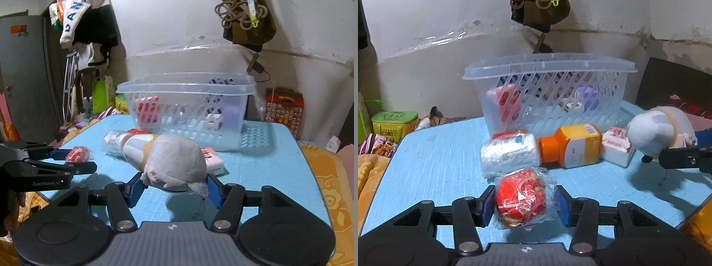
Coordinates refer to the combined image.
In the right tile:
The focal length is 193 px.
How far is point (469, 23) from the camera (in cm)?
83.1
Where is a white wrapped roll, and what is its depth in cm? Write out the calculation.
Pixel: (510, 154)
Edges: (480, 159), (538, 145)
Apparent span = √((538 − 480)² + (159 − 145)²) = 60 px
Actual span ≈ 6.9 cm
Depth = focal length × actual span / apparent span = 193 × 6.9 / 60 = 22.2 cm
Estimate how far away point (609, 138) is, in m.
0.255
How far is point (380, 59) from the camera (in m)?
0.781
